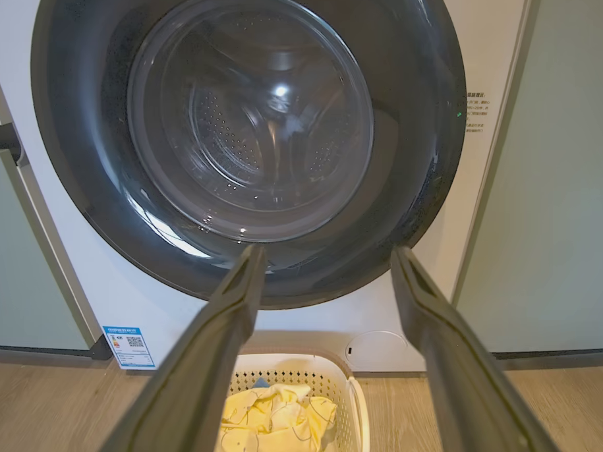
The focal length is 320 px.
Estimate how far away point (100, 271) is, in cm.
49.0
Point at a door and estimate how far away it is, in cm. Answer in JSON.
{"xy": [328, 249], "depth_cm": 43.8}
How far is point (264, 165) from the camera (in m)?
0.42
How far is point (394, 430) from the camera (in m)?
0.54
